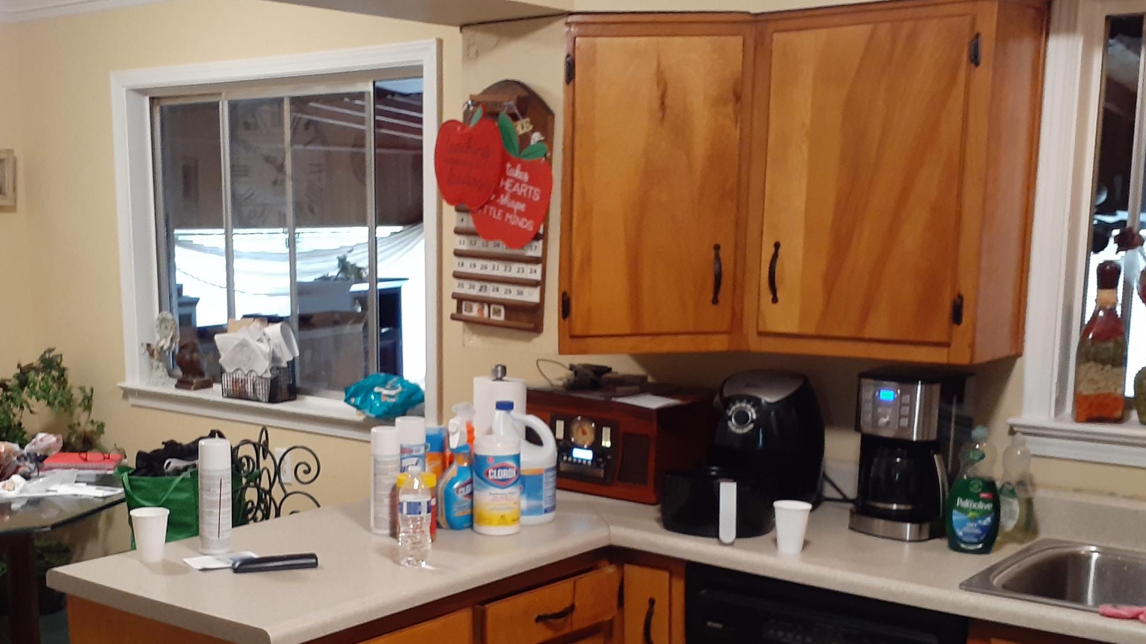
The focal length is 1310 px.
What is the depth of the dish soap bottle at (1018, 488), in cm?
290.4
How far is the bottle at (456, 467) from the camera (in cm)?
303.0
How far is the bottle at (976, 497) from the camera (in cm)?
282.9
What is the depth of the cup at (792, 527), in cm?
280.8
